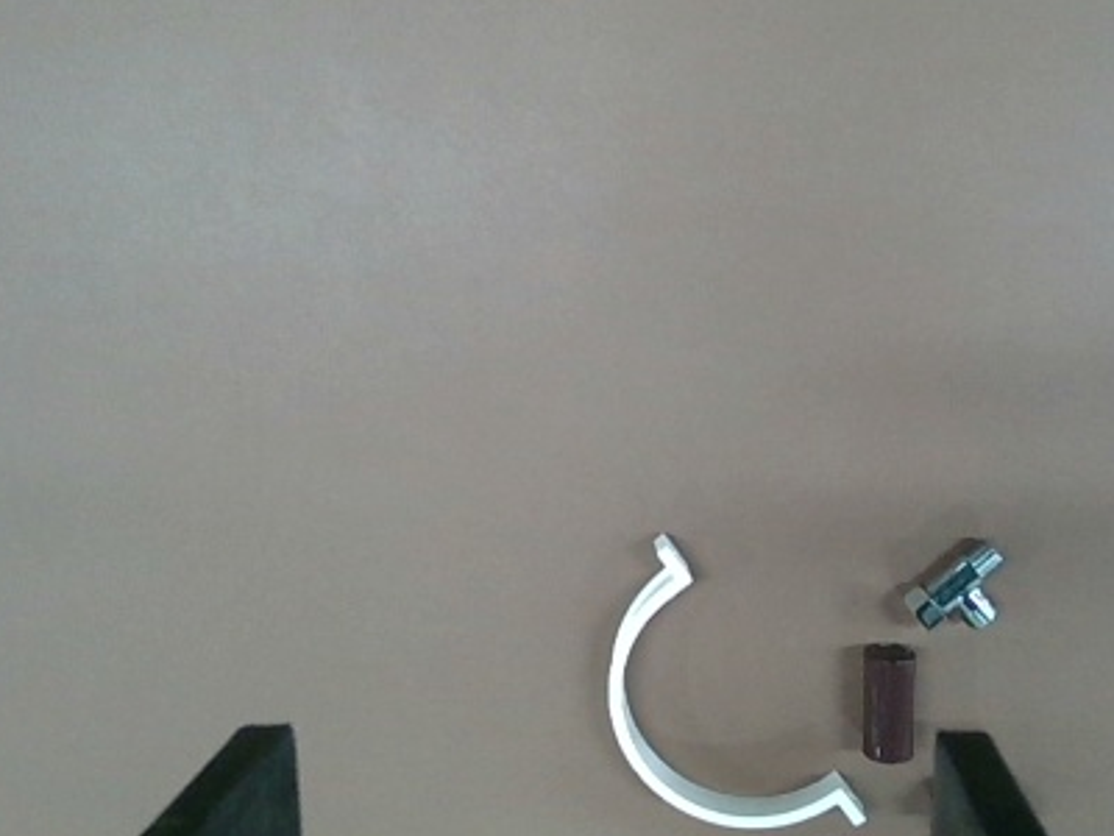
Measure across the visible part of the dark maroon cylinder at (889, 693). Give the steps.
True size ≈ 6.6 cm
Edges: (889, 645), (889, 762)
Apparent size = 762 − 645 = 117 px
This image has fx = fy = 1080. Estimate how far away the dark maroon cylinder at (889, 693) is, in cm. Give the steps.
Depth = focal length × true size / apparent size = 1080 × 6.6 / 117 = 60.9 cm
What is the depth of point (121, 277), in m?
0.60
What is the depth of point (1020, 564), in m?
0.62
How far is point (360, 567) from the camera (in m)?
0.62
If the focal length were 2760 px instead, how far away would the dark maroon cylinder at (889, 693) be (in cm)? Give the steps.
Depth = focal length × true size / apparent size = 2760 × 6.6 / 117 = 155.7 cm
